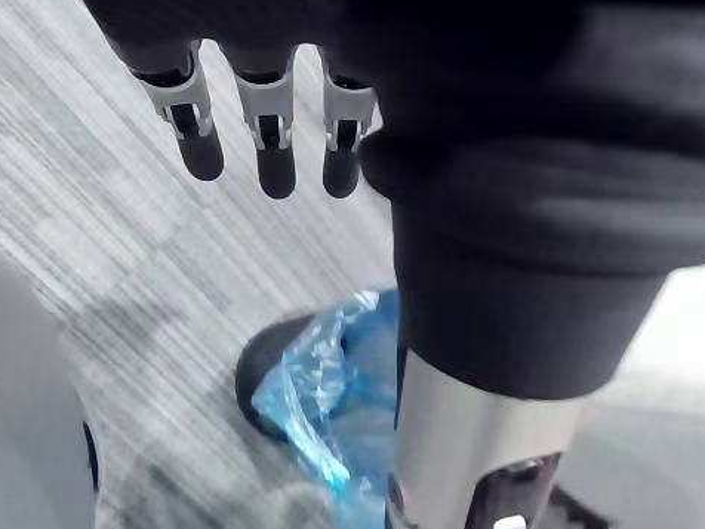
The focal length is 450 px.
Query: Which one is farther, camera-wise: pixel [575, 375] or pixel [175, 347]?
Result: Pixel [175, 347] is the farther one.
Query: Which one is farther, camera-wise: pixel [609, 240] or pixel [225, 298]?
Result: Pixel [225, 298] is the farther one.
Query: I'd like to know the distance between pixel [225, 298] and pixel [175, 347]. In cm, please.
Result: Close to 8.7 centimeters.
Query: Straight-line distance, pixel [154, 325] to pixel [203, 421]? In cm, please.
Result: Roughly 13.7 centimeters.
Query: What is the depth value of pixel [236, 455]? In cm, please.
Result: Estimated at 59.0 centimeters.
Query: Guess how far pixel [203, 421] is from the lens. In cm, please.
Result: 57.0 centimeters, roughly.
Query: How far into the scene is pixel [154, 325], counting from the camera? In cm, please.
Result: 54.8 centimeters, roughly.
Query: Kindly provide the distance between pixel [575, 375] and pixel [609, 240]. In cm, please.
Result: The distance is about 2.4 centimeters.
